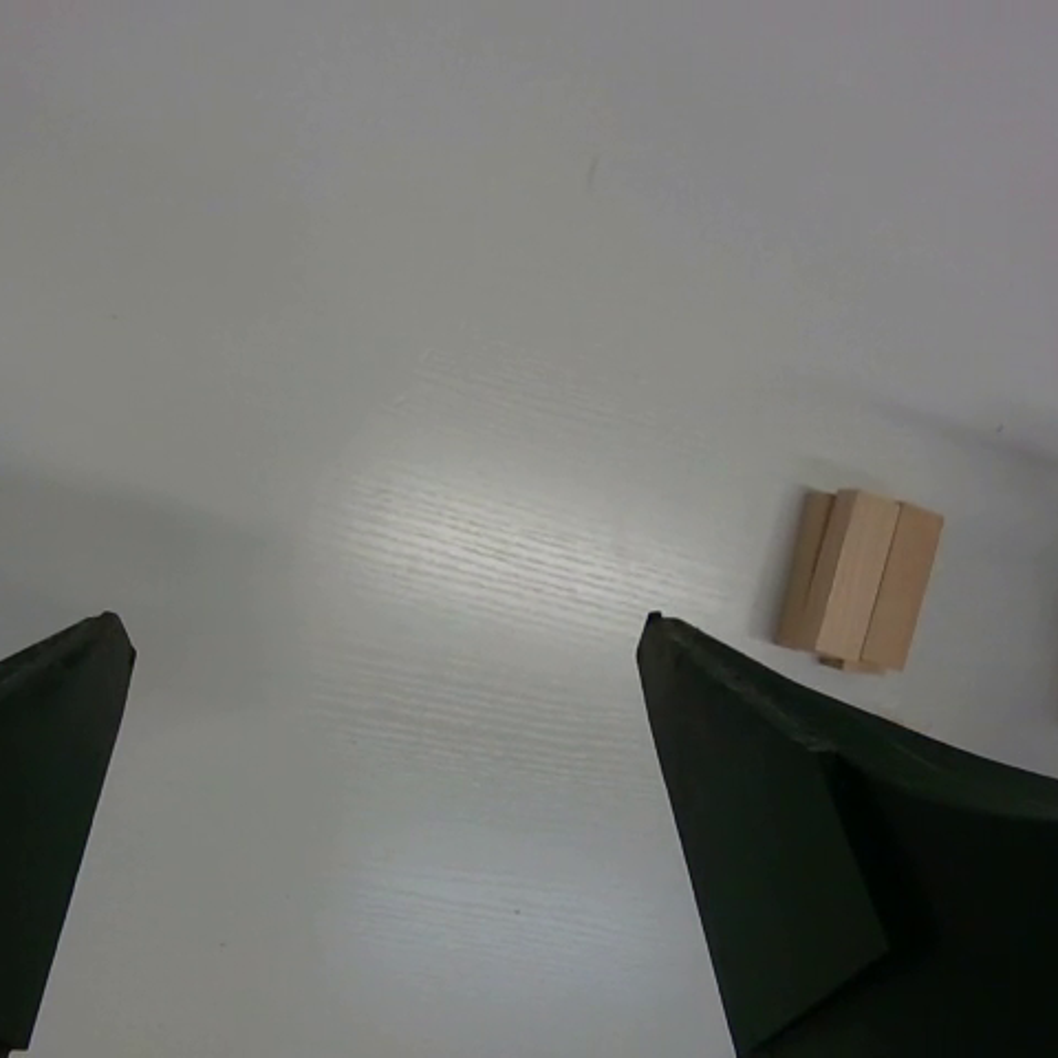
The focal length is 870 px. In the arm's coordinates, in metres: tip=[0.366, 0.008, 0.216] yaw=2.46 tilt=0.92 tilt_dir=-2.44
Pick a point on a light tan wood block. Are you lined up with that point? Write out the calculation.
Light tan wood block: at (918, 527)
Where the gripper would land if lowered straight down: (277, 589)
Error right in the image: about 0.288 m
Error up in the image: about 0.023 m
Image right, in the arm's axes = (cos(yaw), sin(yaw)) = (cos(2.46), sin(2.46)) = (-0.777, 0.630)
Image up, in the arm's axes = (-sin(yaw), cos(yaw)) = (-0.630, -0.777)
Move = error right * image right + error up * image up = 0.288 * (-0.777, 0.630) + 0.023 * (-0.630, -0.777) = (-0.238, 0.164) m
New position = tip + move = (0.366, 0.008) + (-0.238, 0.164) = (0.128, 0.172) m
Distance to move = sqrt((-0.238)^2 + 0.164^2) = 0.289 m
Lined up (within 0.02 m)? 0.289 >= 0.02, so no
